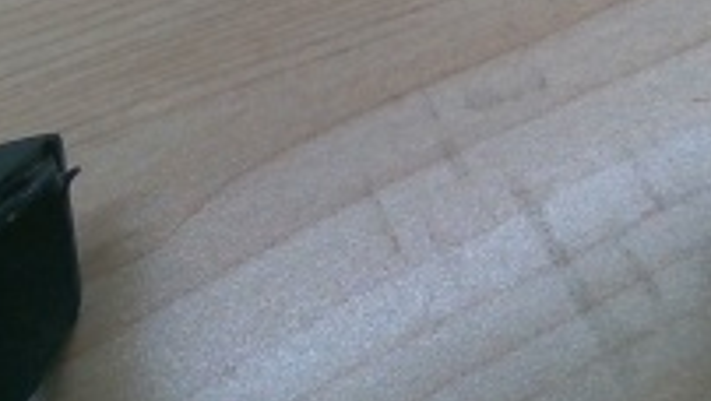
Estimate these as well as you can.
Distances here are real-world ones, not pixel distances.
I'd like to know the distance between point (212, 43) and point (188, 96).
0.4 inches
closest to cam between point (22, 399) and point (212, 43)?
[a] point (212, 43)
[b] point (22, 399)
[b]
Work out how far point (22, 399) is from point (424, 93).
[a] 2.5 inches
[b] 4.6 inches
[a]
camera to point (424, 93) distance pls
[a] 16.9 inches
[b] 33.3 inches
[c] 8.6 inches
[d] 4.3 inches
[d]
